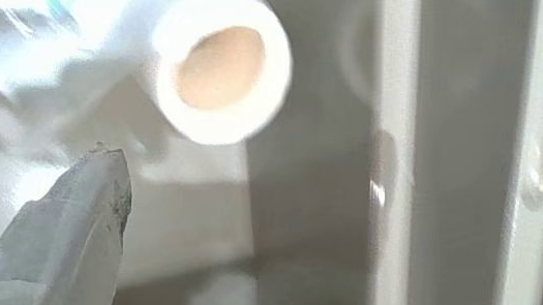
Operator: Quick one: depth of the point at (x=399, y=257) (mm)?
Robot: About 291 mm.
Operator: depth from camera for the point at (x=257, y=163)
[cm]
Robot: 40.6 cm, roughly.
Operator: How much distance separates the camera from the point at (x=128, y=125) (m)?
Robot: Estimated at 0.390 m.
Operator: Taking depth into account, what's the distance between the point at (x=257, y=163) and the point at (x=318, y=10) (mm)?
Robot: ~128 mm
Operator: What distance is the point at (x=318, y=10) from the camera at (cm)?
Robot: Close to 30.3 cm.
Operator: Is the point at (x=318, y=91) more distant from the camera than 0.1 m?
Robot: Yes
